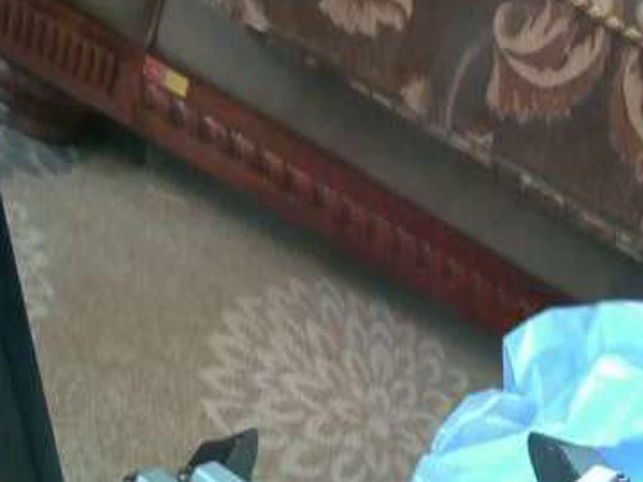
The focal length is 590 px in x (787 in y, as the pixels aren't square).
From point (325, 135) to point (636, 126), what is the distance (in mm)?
380

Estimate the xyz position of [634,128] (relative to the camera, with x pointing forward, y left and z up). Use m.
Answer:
(0.653, -0.366, 0.099)

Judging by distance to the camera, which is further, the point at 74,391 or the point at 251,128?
the point at 251,128

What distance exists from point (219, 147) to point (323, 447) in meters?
0.32

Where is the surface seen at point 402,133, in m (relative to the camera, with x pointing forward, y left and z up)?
(0.753, -0.106, 0.105)

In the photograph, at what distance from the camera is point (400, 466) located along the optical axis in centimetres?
68.7

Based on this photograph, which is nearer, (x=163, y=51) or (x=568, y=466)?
(x=568, y=466)

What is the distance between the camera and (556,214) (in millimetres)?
706

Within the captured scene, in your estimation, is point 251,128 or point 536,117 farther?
point 251,128

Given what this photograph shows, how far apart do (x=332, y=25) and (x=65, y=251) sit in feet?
1.20

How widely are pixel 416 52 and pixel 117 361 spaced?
1.329ft

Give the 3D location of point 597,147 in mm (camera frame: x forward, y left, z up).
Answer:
(659, -324, 82)

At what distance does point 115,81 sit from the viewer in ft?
2.50

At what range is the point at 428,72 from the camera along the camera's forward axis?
645 millimetres

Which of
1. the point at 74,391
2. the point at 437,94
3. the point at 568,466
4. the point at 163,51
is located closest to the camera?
the point at 568,466

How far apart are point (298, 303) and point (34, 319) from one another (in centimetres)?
32.4

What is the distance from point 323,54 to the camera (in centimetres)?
65.6

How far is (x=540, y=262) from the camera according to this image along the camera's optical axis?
805 mm

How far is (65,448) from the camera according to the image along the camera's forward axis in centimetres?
53.7

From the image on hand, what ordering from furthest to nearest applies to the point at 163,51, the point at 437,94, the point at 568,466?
the point at 163,51
the point at 437,94
the point at 568,466

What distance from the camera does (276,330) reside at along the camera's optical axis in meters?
0.76

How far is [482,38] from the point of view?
0.64 meters

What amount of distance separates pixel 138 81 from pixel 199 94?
0.08m
